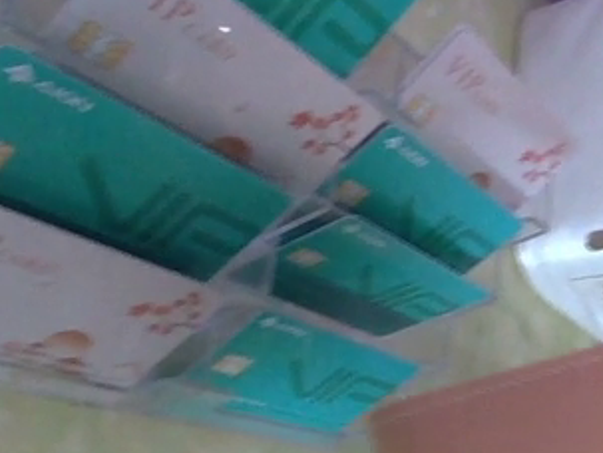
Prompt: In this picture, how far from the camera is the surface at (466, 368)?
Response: 413 millimeters.

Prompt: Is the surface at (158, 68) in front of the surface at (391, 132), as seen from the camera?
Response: Yes.

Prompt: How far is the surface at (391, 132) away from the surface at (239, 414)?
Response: 110 millimeters.

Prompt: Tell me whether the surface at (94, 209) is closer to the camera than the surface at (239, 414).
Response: Yes.

